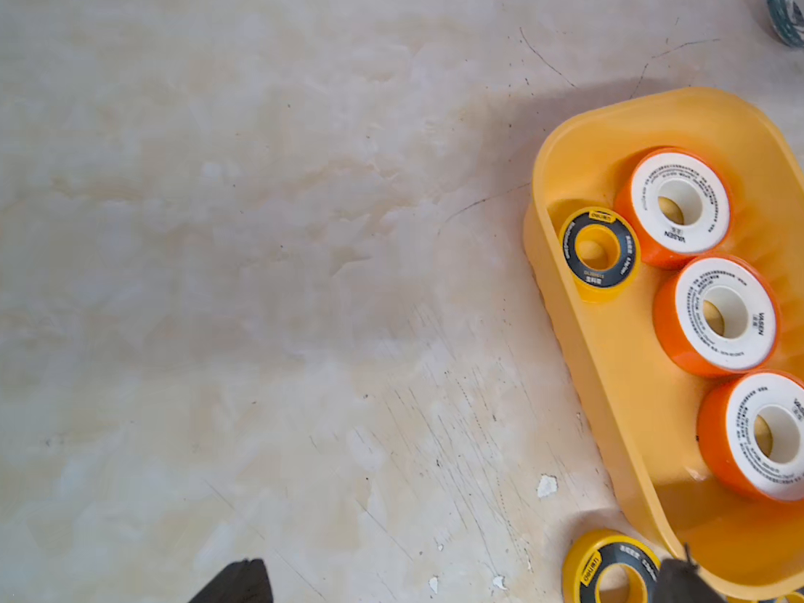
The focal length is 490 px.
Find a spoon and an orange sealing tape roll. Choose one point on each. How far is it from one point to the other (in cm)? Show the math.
Spoon: pixel (786, 16), depth ≈ 38.5 cm
Orange sealing tape roll: pixel (713, 306), depth ≈ 31.8 cm
Gap across the image ≈ 23.6 cm
Depth gap = 38.5 - 31.8 = 6.7 cm
Straight-line distance = √(gap across the image² + depth gap²) = √(23.6² + 6.7²) = 24.5 cm
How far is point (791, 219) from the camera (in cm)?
28.8
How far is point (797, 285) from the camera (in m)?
0.293
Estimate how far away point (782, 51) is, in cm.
38.9
